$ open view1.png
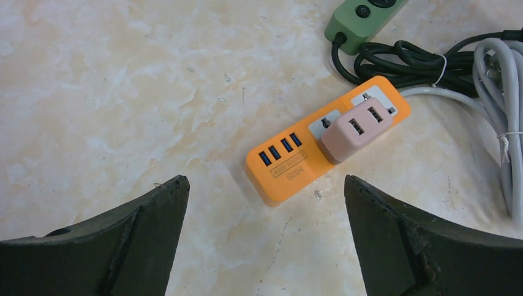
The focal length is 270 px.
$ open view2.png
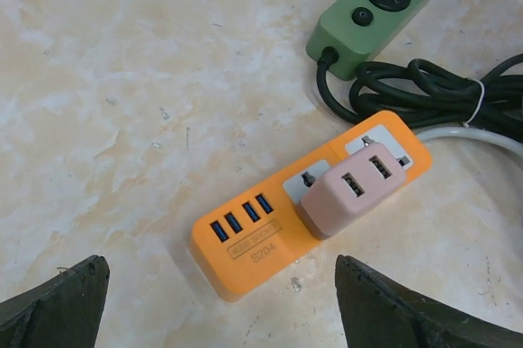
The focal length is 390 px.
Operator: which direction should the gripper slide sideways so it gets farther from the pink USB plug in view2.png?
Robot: left
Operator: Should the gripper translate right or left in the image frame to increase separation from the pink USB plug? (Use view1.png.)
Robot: left
